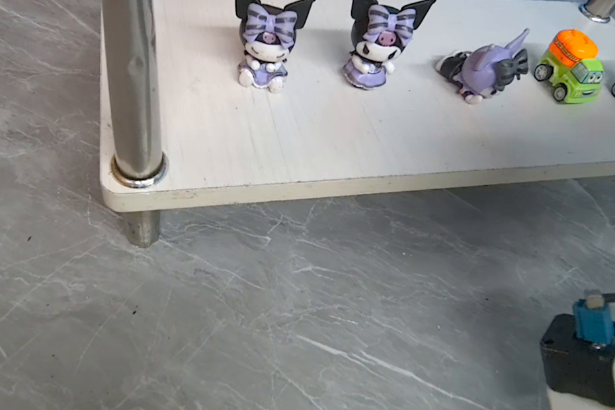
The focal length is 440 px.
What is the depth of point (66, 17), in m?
0.417
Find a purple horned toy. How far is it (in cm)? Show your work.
Pixel: (485, 69)
Edge pixels: (481, 47), (497, 92)
Span in the image = sqrt((497 - 481)^2 + (92 - 47)^2) = 48 px
Physical span ≈ 3.2 cm
Depth = focal length * physical span / span in the image = 440 * 3.2 / 48 = 29.3 cm
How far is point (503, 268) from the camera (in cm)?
33.1
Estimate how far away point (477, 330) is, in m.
0.297
